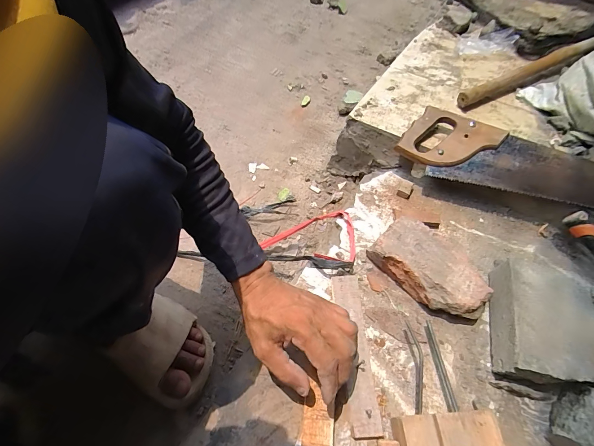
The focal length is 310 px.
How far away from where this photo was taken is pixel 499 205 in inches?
21.47

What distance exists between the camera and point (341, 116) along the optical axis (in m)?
0.843

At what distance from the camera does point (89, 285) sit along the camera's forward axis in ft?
0.847

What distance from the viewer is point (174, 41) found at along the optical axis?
40.58 inches

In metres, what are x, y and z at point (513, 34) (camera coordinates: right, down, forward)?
(0.495, -0.431, 0.720)

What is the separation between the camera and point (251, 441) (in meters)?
0.369

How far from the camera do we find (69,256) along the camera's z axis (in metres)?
0.243

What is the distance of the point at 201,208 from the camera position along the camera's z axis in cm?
35.7

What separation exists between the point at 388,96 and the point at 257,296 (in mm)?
498

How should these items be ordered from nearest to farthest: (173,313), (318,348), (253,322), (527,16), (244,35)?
1. (318,348)
2. (253,322)
3. (173,313)
4. (527,16)
5. (244,35)

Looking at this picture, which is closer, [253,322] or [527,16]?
[253,322]

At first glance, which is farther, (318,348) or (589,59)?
(589,59)

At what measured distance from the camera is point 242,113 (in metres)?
0.848

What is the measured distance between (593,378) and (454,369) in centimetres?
14.1

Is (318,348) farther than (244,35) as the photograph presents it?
No

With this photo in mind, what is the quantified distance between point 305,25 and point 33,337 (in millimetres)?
1121

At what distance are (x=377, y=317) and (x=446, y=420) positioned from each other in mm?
142

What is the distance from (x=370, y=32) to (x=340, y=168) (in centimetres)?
68.6

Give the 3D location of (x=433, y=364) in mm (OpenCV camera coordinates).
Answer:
(182, 188, 417)

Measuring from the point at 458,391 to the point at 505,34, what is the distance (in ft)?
2.573

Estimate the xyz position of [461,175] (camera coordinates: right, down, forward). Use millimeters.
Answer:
(270, -78, 517)

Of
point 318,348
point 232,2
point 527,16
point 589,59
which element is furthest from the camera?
point 232,2

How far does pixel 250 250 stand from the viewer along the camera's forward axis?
14.79 inches
